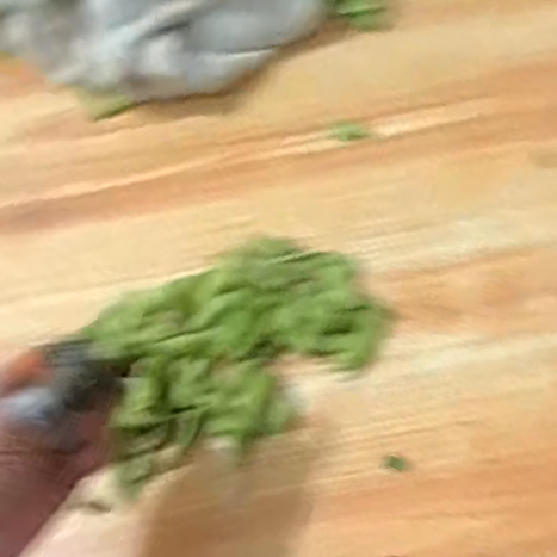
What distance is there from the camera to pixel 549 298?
41.3 cm

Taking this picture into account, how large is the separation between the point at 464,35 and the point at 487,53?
27mm

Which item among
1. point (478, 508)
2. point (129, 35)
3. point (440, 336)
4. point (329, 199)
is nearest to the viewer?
point (478, 508)

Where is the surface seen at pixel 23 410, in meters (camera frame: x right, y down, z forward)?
(-0.106, 0.059, 0.305)

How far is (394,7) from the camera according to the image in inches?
23.77

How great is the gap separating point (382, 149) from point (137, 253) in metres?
0.188

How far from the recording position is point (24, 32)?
629 mm

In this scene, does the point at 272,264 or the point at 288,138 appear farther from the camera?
the point at 288,138

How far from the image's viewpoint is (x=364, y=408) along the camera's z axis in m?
0.392

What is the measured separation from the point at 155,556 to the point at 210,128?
32.5 centimetres

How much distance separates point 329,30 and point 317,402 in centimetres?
33.7

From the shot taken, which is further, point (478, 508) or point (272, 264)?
point (272, 264)

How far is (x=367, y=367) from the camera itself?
0.405m

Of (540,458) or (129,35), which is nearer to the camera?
(540,458)

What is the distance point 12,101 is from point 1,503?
41.3cm

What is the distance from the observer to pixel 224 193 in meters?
0.516

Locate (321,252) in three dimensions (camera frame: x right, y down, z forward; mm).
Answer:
(30, -15, 453)

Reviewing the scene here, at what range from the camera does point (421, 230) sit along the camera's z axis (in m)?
0.460

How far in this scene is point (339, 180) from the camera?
0.499 m

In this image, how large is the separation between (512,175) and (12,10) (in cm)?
42.2

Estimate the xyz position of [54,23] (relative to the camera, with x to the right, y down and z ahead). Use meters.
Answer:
(-0.169, -0.193, 0.615)

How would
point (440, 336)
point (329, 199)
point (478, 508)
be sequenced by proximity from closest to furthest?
point (478, 508)
point (440, 336)
point (329, 199)

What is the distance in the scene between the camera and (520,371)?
387 millimetres
